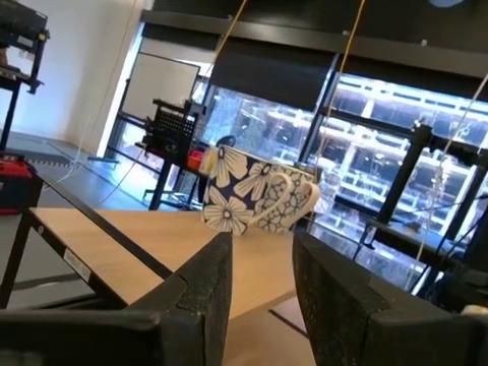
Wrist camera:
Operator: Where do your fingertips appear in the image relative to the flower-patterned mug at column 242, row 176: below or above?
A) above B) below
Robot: B
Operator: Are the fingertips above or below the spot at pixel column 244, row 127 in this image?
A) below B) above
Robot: A
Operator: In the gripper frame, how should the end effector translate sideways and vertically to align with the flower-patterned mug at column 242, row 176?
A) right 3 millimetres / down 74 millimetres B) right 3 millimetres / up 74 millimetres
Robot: A
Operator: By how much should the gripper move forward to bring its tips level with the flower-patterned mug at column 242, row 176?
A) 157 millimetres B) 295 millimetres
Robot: B
